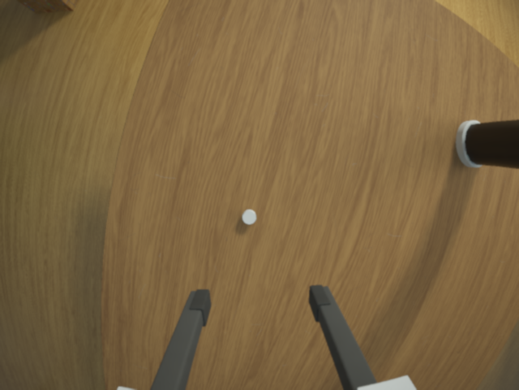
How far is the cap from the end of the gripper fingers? approx 8.4 inches
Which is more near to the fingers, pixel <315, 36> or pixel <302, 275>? Nearer: pixel <302, 275>
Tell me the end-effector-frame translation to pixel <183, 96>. Looks like 4.2 inches to the left, 6.9 inches up and 9.0 inches forward.
